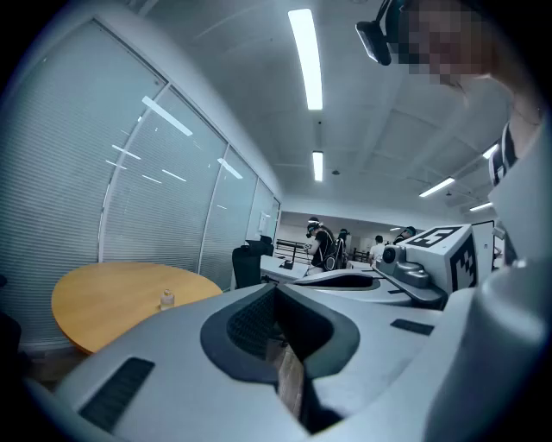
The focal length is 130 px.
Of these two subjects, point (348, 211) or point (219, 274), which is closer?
point (219, 274)

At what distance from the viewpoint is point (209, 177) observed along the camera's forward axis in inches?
58.35

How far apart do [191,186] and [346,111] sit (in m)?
2.989

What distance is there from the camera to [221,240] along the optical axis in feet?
6.120

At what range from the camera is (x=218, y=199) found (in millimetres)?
1711

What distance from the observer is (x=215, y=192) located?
5.341ft

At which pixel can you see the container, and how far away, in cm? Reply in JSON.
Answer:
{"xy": [166, 299], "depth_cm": 43.3}

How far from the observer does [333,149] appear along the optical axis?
2989 mm

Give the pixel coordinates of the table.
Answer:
(96,302)

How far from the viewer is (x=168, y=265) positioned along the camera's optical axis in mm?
1094

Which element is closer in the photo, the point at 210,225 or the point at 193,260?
the point at 193,260

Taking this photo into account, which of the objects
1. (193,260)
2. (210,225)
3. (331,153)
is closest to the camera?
(193,260)

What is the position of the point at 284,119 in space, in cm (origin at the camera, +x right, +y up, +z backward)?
(18.1, 218.0, -235.1)

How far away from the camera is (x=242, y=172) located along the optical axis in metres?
2.144

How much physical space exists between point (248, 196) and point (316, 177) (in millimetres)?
1841

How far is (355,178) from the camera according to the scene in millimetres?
3903

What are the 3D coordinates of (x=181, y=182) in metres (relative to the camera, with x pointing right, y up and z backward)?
(-0.971, 0.406, -1.144)

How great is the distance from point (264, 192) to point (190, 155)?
2.052 metres

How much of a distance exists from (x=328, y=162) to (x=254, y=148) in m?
2.303
